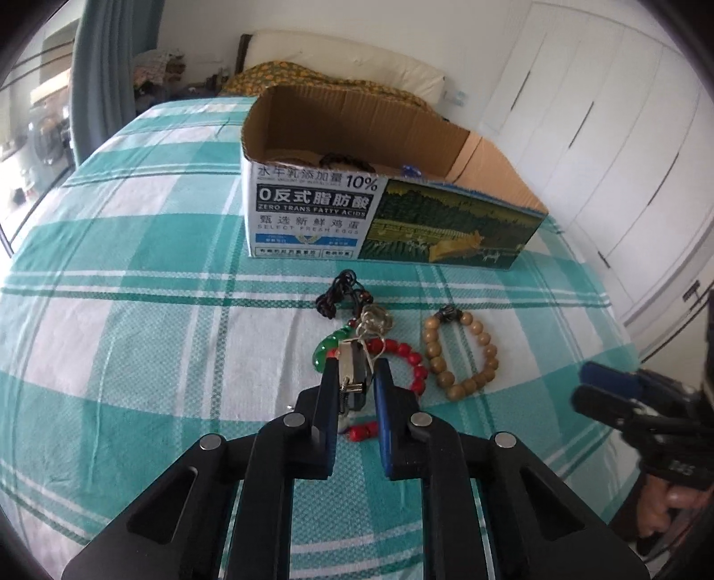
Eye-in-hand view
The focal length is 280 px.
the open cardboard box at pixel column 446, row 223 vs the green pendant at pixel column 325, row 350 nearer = The green pendant.
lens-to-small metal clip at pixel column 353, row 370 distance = 0.112 metres.
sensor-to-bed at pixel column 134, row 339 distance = 0.133 metres.
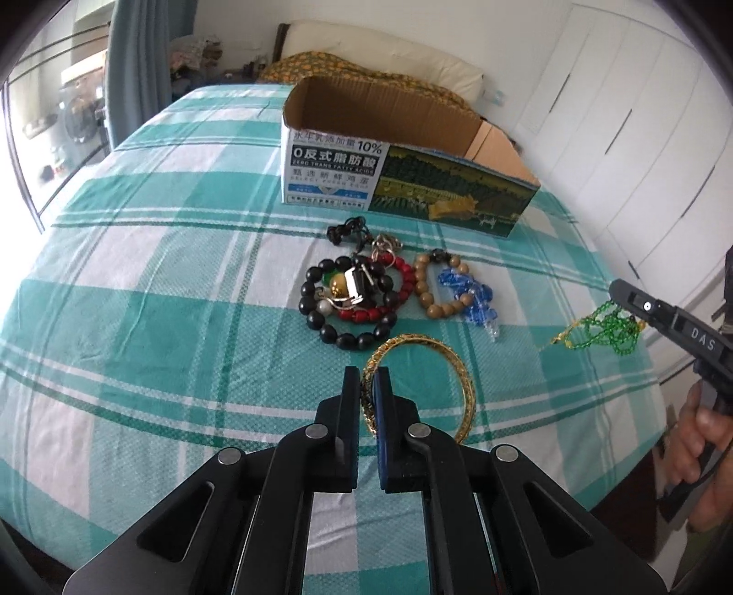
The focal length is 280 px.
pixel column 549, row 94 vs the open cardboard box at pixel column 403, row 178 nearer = The open cardboard box at pixel column 403, row 178.
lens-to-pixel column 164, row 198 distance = 0.225 metres.
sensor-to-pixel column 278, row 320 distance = 0.185 metres.
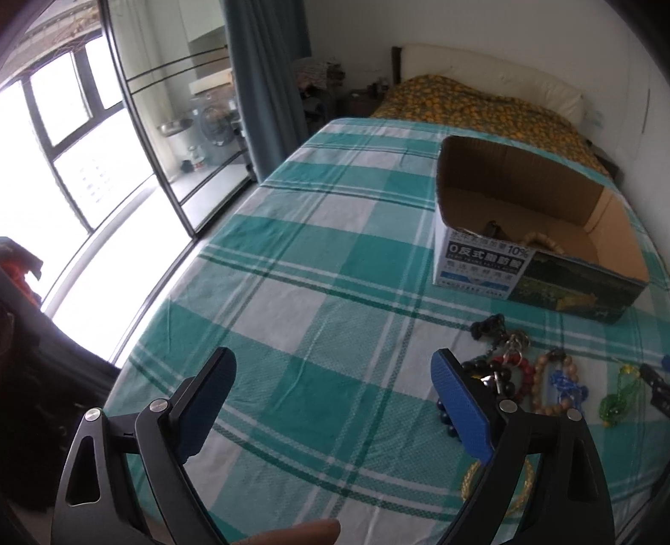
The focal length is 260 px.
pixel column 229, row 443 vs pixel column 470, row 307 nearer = Pixel column 229, row 443.
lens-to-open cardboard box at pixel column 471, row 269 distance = 0.231 metres.
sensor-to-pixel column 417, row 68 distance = 1.615 metres.
